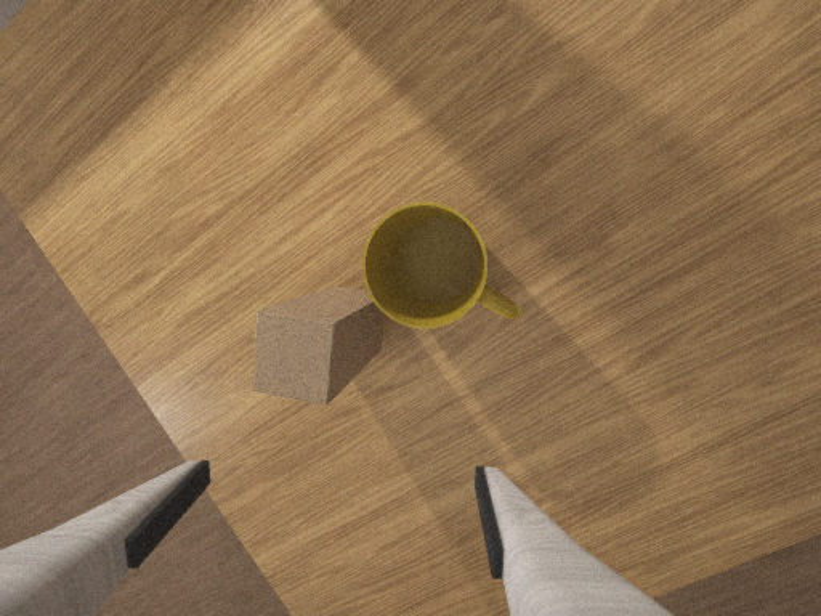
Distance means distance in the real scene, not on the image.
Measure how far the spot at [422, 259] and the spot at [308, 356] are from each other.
15.4 cm
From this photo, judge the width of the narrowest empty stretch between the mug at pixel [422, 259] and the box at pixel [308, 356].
0.9 cm
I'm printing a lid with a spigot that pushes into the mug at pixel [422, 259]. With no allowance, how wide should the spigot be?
8.4 cm
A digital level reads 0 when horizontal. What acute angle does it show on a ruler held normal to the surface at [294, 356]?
90°
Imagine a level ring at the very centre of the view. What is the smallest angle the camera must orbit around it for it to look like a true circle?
14°
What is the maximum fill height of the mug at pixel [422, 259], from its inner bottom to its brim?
7.6 cm
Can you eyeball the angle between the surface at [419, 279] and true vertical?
90°
